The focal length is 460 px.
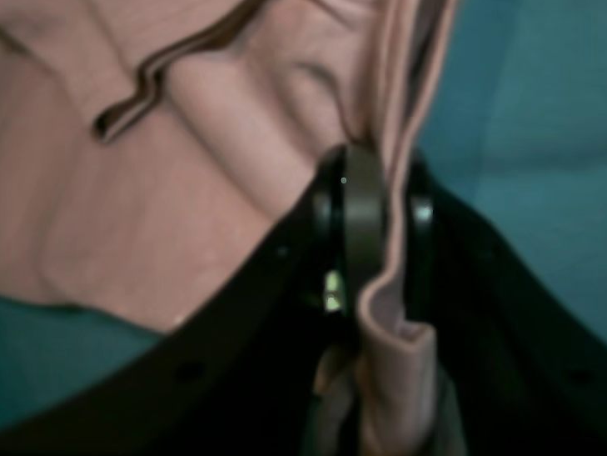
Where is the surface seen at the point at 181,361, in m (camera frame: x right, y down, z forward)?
(-0.015, 0.017, 0.064)

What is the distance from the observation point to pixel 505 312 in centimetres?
6.4

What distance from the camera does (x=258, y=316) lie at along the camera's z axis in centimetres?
7.1

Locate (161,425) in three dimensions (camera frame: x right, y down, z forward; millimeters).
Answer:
(-15, 21, 54)

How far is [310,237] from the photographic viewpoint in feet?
0.281

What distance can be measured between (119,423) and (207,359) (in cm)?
1.2

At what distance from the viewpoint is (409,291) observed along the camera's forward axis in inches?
3.57

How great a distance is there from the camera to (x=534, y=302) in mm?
65

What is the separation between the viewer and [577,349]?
56 mm

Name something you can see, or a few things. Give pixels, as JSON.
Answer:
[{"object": "T-shirt", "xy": [60, 154]}]

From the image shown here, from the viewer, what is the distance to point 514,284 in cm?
6.9

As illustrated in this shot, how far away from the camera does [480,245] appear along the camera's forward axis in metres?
0.078
